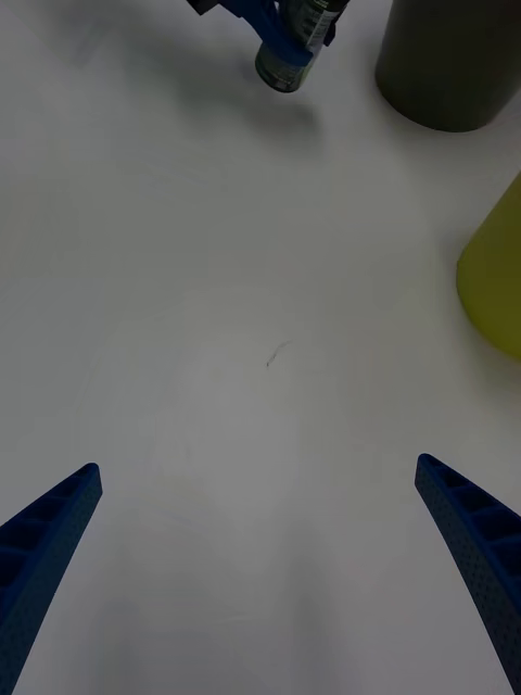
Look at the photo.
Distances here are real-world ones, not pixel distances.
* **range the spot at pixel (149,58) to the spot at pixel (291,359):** 15 in.
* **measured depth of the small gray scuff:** 14 in.
